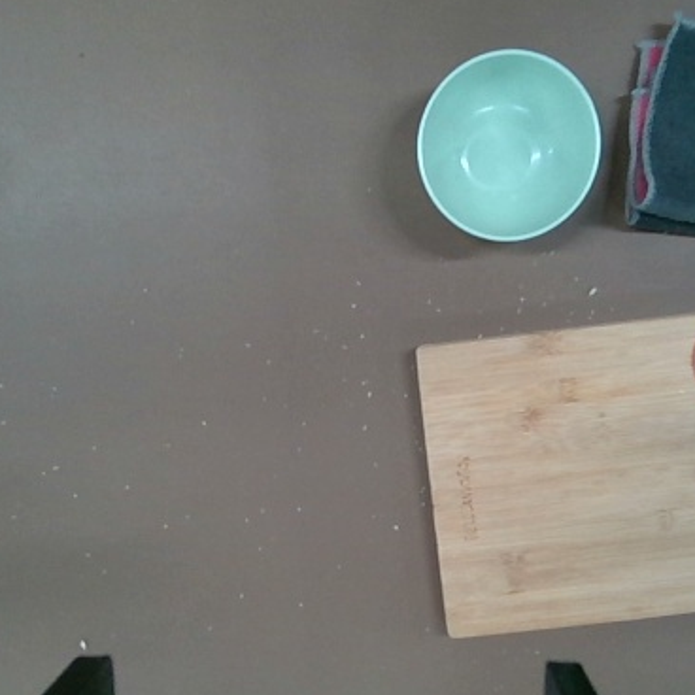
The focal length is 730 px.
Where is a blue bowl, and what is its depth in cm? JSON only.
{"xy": [507, 135], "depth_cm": 51.1}
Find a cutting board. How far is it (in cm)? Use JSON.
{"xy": [588, 508], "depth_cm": 56.7}
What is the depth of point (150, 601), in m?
0.60
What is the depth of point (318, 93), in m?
0.52
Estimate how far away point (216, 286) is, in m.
0.55
